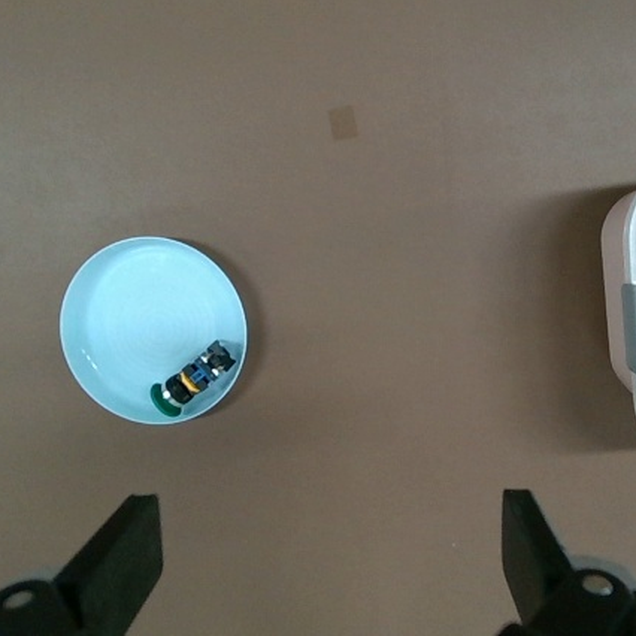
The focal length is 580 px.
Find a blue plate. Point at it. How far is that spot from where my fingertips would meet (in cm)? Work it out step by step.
Where the fingertips would meet: pixel (335, 502), depth ≈ 16.4 cm
Blue plate: pixel (150, 300), depth ≈ 57.3 cm
Forward = object depth - fingertip depth = 57.3 - 16.4 = 40.9 cm
Right of the fingertips ≈ -21.0 cm
Down from the fingertips ≈ -4.6 cm
Total distance = √(forward² + right² + down²) = √(40.9² + (-21.0)² + (-4.6)²) = 46.2 cm
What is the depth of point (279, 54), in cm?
54.1
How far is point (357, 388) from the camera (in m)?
0.57
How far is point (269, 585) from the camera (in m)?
0.60
